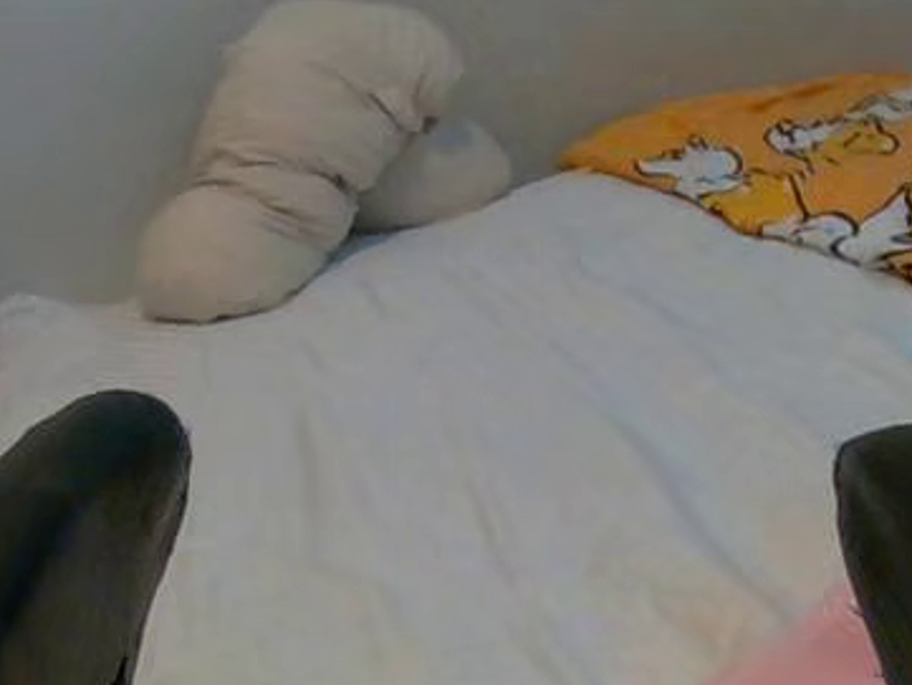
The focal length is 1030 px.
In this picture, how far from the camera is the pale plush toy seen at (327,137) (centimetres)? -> It's 102.6 cm away.
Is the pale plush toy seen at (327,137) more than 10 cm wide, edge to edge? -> Yes
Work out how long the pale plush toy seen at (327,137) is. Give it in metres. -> around 0.354 m
